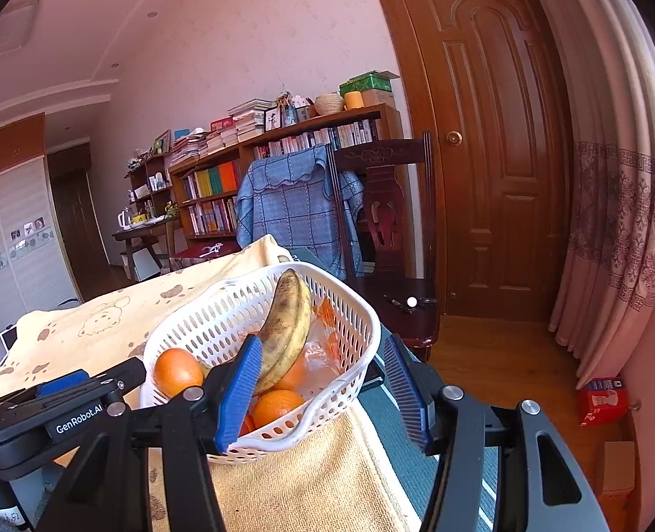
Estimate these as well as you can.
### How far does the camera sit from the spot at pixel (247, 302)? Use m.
0.259 m

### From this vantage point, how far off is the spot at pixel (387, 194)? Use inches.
38.9 in

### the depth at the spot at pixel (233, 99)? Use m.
1.540 m

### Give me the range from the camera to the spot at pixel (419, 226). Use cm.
133.7 cm

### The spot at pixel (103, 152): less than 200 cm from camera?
no

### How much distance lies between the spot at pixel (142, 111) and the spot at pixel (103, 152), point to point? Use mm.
1767 mm

